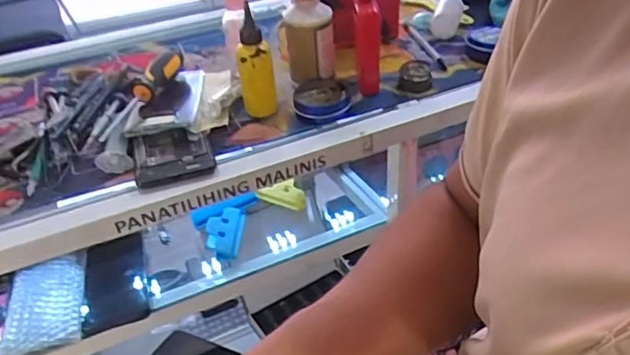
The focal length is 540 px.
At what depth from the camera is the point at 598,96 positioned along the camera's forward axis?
0.697 feet

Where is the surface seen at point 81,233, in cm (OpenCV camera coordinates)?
(-20.6, 4.9, 48.8)

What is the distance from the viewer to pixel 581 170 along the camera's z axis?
8.58 inches

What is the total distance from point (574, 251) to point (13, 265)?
1.483 feet

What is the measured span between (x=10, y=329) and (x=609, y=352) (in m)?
0.642

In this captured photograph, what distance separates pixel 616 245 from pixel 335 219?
3.012ft

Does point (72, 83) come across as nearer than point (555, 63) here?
No

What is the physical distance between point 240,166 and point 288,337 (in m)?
0.250

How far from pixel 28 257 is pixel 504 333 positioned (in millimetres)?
408

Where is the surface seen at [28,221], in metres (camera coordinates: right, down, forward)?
(-0.250, 0.038, 0.484)

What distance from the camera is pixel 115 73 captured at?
0.639 m

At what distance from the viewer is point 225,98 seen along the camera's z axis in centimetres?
57.5

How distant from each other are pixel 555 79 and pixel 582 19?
2.8 cm

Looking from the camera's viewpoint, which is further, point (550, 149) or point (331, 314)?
point (331, 314)

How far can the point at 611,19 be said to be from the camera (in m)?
0.220

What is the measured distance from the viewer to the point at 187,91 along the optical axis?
2.130ft

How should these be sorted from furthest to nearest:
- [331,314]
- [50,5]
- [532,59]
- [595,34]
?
1. [50,5]
2. [331,314]
3. [532,59]
4. [595,34]

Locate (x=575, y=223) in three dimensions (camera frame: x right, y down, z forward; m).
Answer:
(0.105, 0.019, 0.213)

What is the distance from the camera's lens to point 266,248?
3.620 feet

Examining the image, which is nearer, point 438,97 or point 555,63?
point 555,63

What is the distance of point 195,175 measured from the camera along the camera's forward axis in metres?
0.515

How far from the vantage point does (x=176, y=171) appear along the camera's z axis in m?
0.515

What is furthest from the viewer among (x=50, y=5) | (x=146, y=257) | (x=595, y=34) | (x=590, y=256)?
(x=50, y=5)
